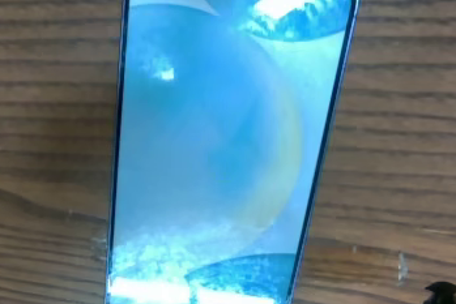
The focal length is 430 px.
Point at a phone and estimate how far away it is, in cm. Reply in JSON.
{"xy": [237, 24], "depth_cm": 13.8}
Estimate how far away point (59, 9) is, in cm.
14.7
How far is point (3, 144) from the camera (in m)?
0.16
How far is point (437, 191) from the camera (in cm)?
16.4
